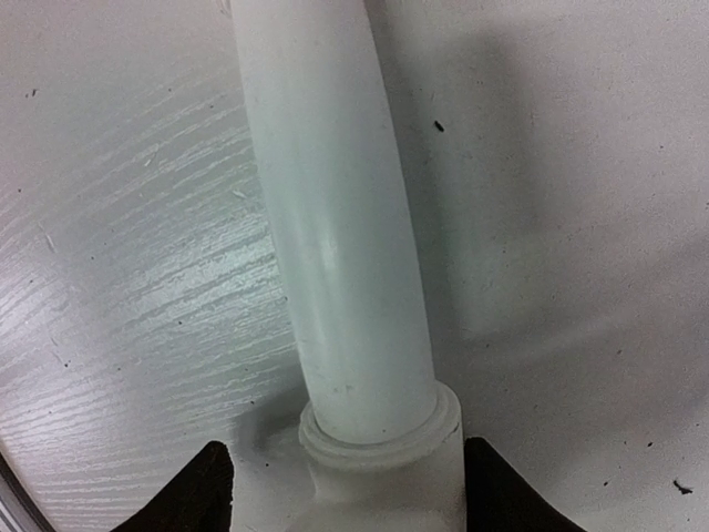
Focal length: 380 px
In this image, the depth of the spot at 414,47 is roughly 77 millimetres.
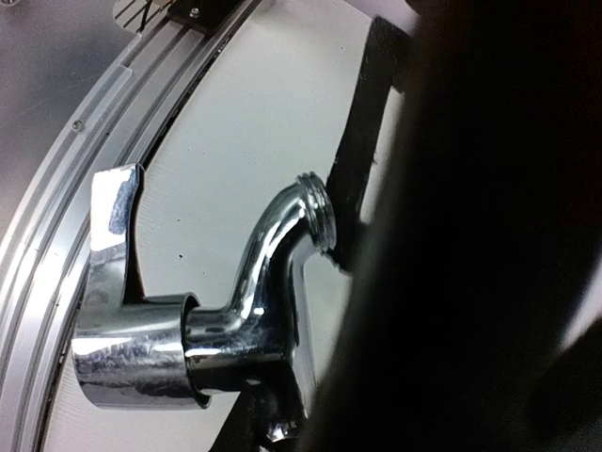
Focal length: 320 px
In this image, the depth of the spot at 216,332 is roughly 67 millimetres.
